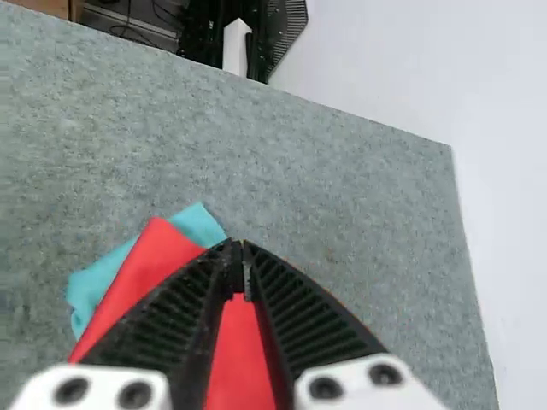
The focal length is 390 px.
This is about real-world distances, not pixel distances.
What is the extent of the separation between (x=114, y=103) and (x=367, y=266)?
0.299 meters

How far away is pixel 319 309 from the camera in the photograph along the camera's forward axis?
0.322 feet

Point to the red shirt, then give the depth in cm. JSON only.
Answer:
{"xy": [149, 265], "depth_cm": 28.2}

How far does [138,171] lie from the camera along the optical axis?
35.1 cm

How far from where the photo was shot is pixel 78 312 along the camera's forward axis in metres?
0.268

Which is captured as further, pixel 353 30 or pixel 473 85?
pixel 353 30

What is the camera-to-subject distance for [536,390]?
1.288ft

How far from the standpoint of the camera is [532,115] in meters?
0.450

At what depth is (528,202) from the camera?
1.434 ft

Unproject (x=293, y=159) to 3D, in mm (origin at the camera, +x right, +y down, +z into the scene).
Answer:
(28, -45, 425)

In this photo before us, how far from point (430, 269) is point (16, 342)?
15.68 inches

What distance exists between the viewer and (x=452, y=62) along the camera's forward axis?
563mm

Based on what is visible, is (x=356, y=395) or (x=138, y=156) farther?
(x=138, y=156)

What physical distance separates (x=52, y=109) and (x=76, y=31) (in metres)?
0.094

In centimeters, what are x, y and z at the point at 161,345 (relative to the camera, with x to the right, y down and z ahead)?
(-2.4, 3.2, 8.6)

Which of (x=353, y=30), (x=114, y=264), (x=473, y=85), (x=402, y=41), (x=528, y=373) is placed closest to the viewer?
(x=114, y=264)

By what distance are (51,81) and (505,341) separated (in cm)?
53.0

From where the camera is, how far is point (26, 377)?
0.264 meters

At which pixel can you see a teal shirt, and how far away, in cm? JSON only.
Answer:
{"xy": [192, 218], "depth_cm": 33.7}
